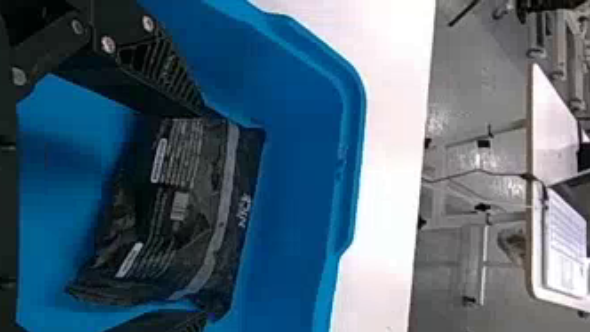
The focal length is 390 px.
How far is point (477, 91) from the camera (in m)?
2.36
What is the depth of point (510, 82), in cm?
276.1
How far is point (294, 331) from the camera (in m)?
0.24
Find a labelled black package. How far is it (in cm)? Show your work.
Pixel: (175, 217)
Endpoints: (111, 200), (246, 230)
Size in the image = √((246 - 111)² + (230 - 200)²) = 138 px
Physical size ≈ 7.8 cm
Distance = focal length · physical size / size in the image = 390 · 7.8 / 138 = 22.0 cm
